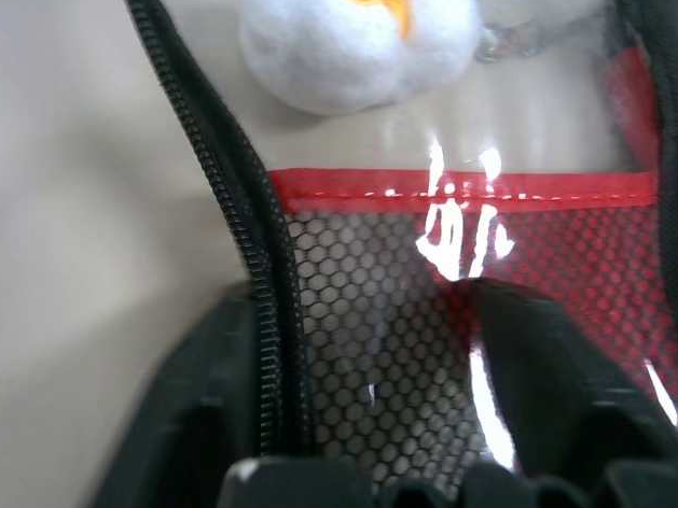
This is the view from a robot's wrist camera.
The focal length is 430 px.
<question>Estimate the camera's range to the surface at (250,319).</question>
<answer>3.0 inches</answer>
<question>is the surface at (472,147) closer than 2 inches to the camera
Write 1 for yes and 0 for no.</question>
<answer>0</answer>
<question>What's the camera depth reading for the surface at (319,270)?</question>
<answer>3.7 inches</answer>
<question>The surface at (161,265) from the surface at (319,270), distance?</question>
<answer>1.5 inches</answer>
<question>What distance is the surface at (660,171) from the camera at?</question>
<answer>5.5 inches</answer>
